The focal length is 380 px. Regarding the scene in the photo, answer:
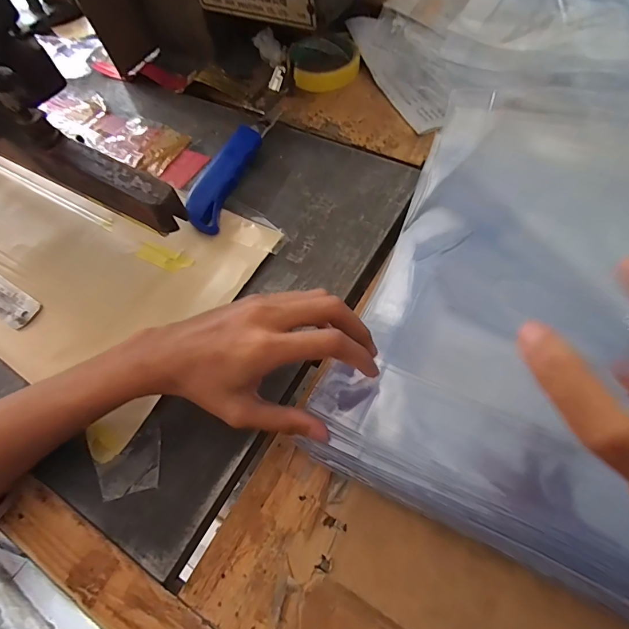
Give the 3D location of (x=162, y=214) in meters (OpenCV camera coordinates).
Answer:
(-0.107, -0.071, 0.266)

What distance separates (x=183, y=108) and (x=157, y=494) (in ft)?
1.42

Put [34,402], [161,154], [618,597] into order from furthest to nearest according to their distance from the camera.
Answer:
1. [161,154]
2. [34,402]
3. [618,597]

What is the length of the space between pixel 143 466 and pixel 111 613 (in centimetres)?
8.2

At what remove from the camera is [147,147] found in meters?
0.43

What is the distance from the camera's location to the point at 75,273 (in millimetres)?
350

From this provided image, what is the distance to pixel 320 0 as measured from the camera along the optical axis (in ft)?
1.22

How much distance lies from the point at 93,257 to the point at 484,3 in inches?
17.94

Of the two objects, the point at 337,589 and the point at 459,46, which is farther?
the point at 459,46

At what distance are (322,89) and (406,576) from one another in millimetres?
489

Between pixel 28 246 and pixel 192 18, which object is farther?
pixel 192 18

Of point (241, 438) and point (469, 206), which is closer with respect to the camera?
point (241, 438)

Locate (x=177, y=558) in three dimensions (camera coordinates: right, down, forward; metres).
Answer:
(-0.085, 0.151, 0.235)

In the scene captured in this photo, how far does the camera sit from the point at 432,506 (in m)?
0.22

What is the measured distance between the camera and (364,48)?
461 mm

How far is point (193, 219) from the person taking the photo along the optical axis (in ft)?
1.16

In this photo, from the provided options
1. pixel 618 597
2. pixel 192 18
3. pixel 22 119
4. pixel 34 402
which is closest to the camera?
pixel 618 597

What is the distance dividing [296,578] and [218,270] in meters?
0.24

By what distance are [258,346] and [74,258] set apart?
0.26 m

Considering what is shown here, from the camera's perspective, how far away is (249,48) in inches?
19.16

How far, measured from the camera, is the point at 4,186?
39.9cm

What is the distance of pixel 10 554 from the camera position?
3.391 feet

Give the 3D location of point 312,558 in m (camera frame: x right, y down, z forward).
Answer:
(-0.001, 0.146, 0.227)
